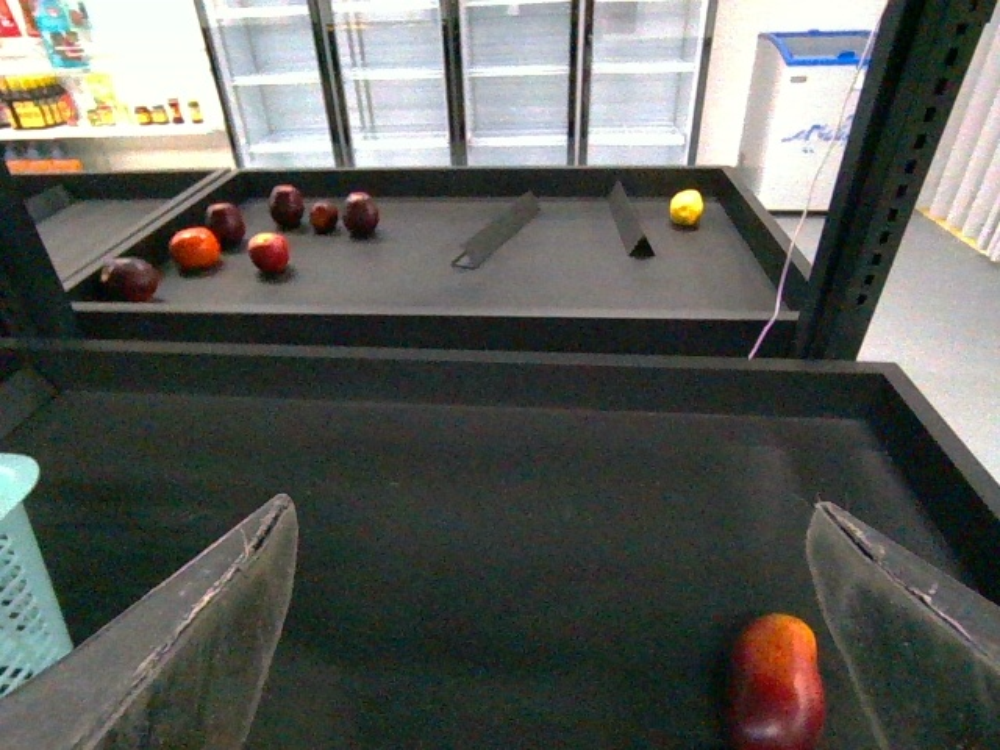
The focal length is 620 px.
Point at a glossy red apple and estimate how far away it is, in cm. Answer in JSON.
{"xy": [269, 246], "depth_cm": 112.0}
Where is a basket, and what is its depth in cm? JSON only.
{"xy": [33, 628], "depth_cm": 43.1}
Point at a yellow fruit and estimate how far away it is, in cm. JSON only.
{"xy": [685, 203], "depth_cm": 130.3}
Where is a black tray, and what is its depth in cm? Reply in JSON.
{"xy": [547, 538], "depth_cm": 62.3}
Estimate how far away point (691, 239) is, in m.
1.25
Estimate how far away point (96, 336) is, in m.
0.92
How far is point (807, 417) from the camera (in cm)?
77.7
